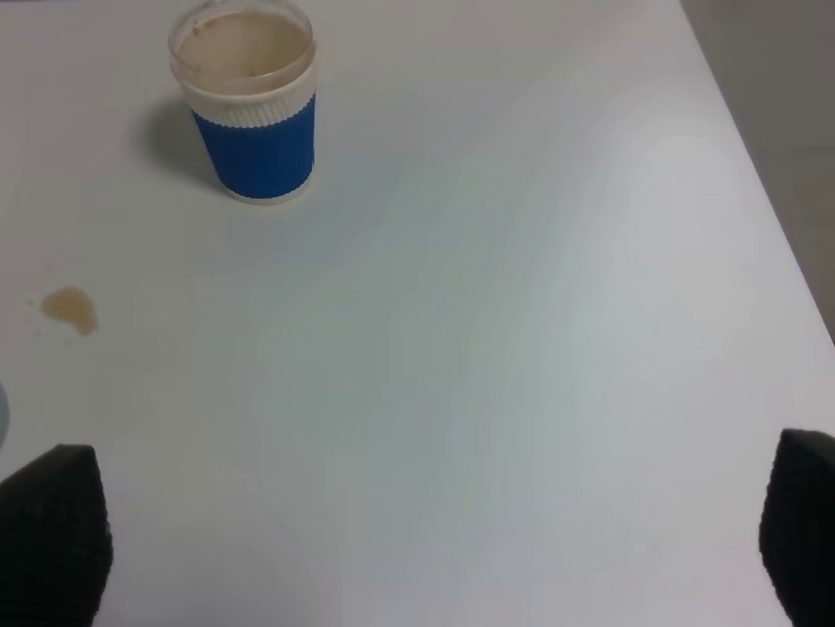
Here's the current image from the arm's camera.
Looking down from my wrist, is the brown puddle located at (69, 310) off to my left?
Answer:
Yes.
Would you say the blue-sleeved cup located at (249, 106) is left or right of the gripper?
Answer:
Left.
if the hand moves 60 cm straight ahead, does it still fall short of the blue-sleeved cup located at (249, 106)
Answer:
No.
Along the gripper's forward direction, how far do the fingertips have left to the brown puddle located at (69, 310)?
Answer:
28.2 cm.
